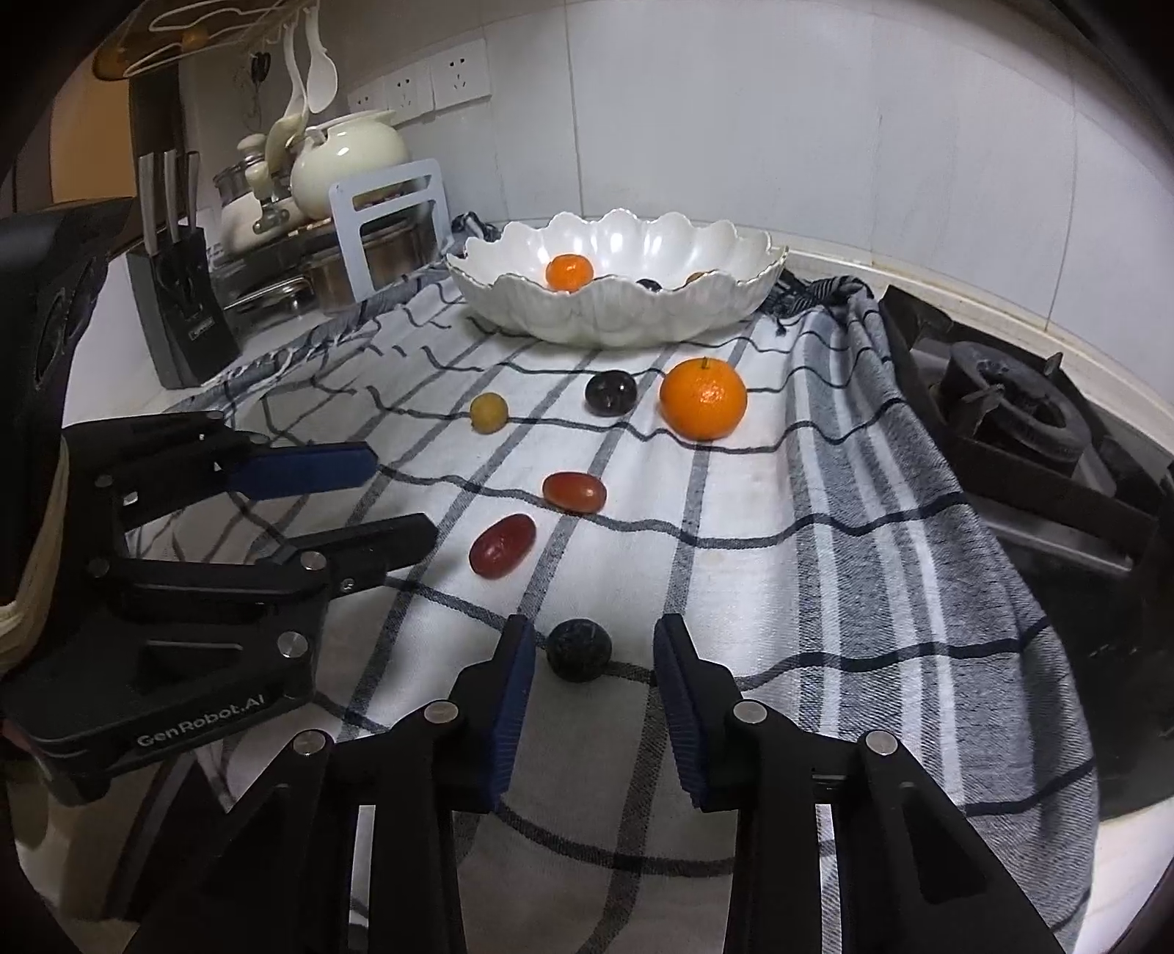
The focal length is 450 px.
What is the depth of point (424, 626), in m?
0.162
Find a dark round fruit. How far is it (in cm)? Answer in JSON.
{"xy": [577, 647], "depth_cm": 14.1}
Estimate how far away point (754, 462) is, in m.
0.217
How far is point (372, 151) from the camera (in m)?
0.359
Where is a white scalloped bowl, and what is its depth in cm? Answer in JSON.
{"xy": [743, 286], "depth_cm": 25.4}
